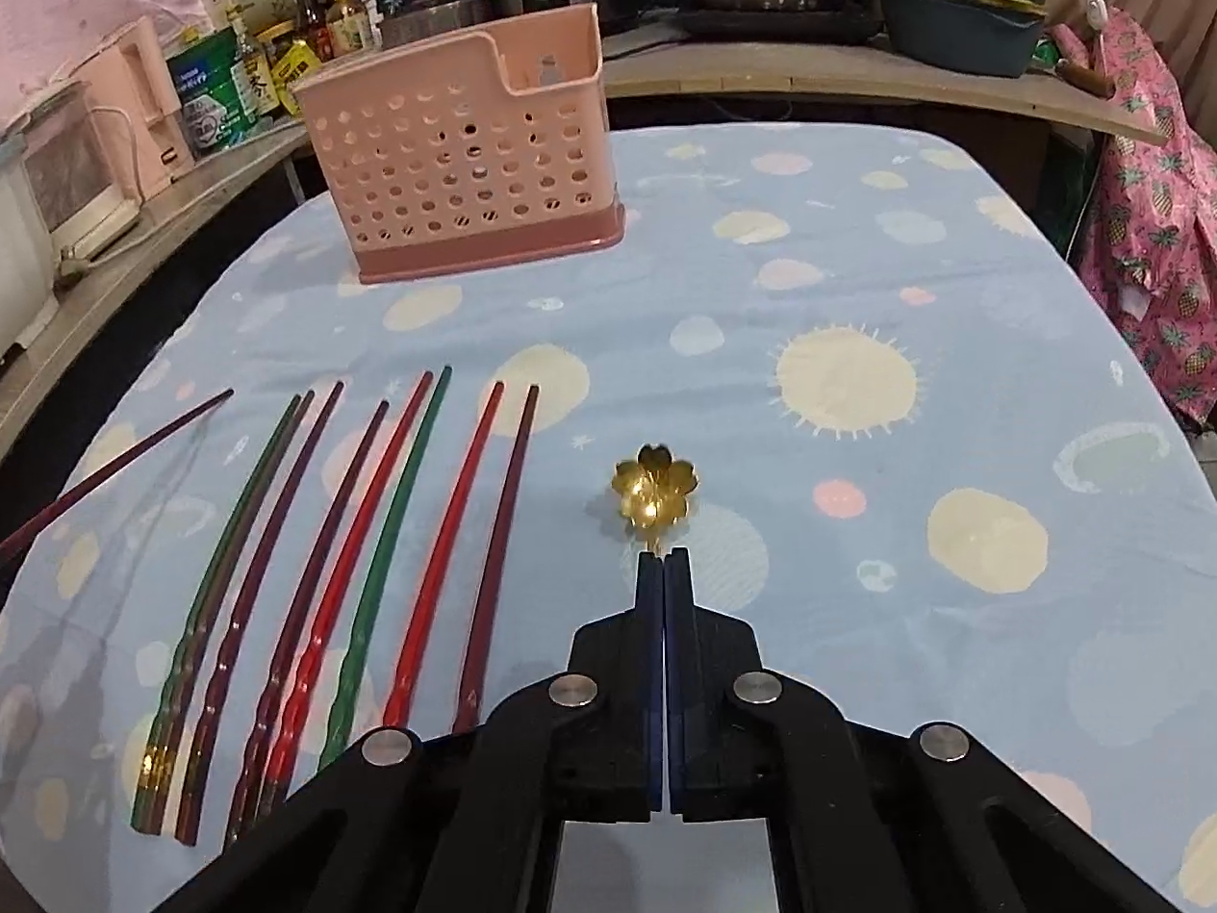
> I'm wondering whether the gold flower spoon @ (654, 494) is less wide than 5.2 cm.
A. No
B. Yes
B. Yes
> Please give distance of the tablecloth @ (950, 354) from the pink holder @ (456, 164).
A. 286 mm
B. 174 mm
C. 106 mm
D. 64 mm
A. 286 mm
